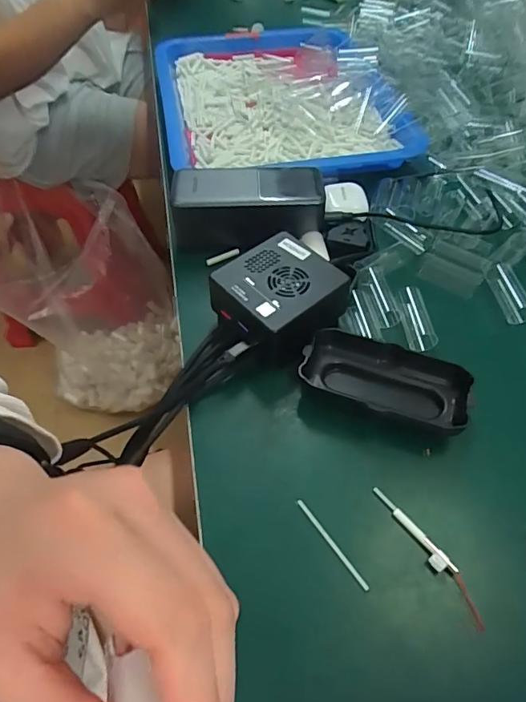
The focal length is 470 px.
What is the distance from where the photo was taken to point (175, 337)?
3.752ft

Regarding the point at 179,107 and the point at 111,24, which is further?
the point at 111,24

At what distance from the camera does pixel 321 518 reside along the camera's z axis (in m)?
0.28

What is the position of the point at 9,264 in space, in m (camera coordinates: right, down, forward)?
(-0.521, -0.179, 0.973)

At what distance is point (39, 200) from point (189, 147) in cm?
60.1

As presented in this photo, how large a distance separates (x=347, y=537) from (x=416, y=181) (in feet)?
1.15

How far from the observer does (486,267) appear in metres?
0.39

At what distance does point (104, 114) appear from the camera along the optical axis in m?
0.91

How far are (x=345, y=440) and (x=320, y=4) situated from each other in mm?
747

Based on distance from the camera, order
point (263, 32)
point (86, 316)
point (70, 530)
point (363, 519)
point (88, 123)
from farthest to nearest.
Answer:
1. point (86, 316)
2. point (88, 123)
3. point (263, 32)
4. point (363, 519)
5. point (70, 530)

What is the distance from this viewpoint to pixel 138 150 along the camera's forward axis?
0.93m

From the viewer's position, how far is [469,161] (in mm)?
456

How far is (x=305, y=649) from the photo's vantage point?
24.7cm

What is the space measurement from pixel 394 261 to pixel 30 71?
64.7 centimetres

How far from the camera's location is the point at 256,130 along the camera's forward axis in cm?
51.2

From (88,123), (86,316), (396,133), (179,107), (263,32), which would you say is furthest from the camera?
(86,316)

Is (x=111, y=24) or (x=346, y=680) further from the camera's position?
(x=111, y=24)

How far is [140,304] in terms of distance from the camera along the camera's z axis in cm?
117.7

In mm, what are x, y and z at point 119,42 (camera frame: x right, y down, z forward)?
(-284, -615, 930)

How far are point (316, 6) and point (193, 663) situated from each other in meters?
0.88

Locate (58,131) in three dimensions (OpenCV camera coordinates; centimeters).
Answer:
(-38.5, -41.3, 88.5)

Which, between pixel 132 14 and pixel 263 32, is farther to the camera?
pixel 132 14

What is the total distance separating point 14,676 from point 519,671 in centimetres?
23.3
